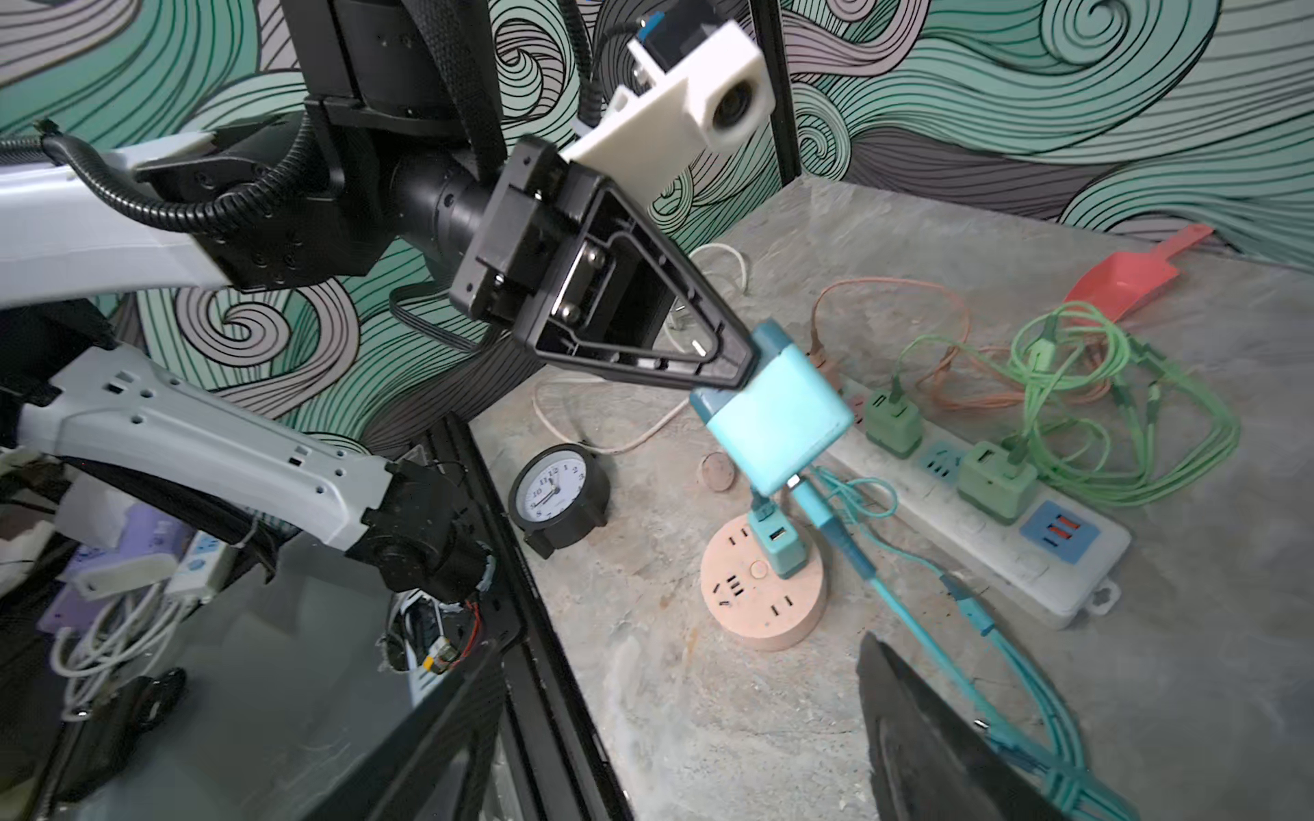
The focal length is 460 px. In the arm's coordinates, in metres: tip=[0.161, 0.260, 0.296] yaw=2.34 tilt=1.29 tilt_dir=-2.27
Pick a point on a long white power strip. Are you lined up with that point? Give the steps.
Long white power strip: at (1047, 557)
Spot straight below the gripper: below the picture
Gap right in the picture ≈ 0.181 m
Gap up in the picture ≈ 0.122 m
Picture right, in the arm's axes = (cos(yaw), sin(yaw)) = (cos(2.34), sin(2.34)) = (-0.696, 0.718)
Picture up, in the arm's axes = (-sin(yaw), cos(yaw)) = (-0.718, -0.696)
Move = gap right × picture right + gap up × picture up = 0.181 × (-0.696, 0.718) + 0.122 × (-0.718, -0.696) = (-0.214, 0.045) m
New position = tip + move = (0.161, 0.260) + (-0.214, 0.045) = (-0.053, 0.305) m
Distance to move = √((-0.214)² + 0.045²) = 0.219 m
Lined up (within 0.02 m)? 0.219 ≥ 0.02, so no
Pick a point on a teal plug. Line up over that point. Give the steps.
Teal plug: at (773, 528)
Spot straight below the gripper: below the picture
Gap right in the picture ≈ 0.008 m
Gap up in the picture ≈ 0.154 m
Picture right, in the arm's axes = (cos(yaw), sin(yaw)) = (cos(2.34), sin(2.34)) = (-0.696, 0.718)
Picture up, in the arm's axes = (-sin(yaw), cos(yaw)) = (-0.718, -0.696)
Move = gap right × picture right + gap up × picture up = 0.008 × (-0.696, 0.718) + 0.154 × (-0.718, -0.696) = (-0.116, -0.101) m
New position = tip + move = (0.161, 0.260) + (-0.116, -0.101) = (0.045, 0.159) m
Distance to move = √((-0.116)² + (-0.101)²) = 0.154 m
Lined up before the move (within 0.02 m)? 0.154 ≥ 0.02, so no
